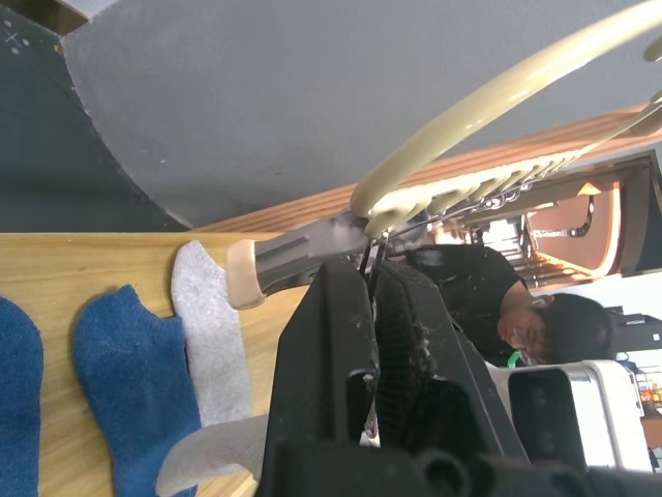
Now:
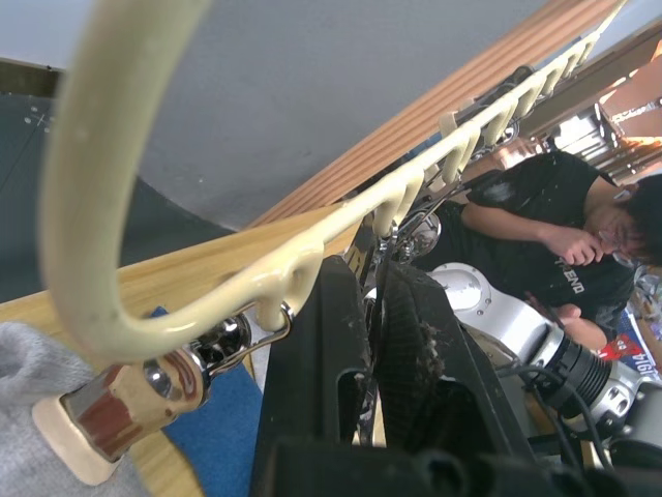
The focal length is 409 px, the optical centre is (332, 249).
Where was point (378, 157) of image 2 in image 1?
hidden
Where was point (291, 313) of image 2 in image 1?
moved
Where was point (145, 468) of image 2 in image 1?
[57, 446]
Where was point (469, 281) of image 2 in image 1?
hidden
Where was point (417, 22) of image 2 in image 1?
[427, 100]
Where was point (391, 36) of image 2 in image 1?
[399, 102]
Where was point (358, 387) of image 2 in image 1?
on the gripper
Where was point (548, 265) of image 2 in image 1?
hidden
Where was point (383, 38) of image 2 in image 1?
[391, 101]
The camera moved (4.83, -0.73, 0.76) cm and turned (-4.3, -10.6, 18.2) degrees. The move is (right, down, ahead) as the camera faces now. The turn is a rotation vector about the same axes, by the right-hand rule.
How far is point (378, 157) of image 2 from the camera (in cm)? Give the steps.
Same point in image 1: hidden, so can't triangulate
Estimated depth ≈ 56.7 cm
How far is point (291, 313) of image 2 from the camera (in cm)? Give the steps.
Same point in image 1: it moved, so can't triangulate
Estimated depth ≈ 6.8 cm
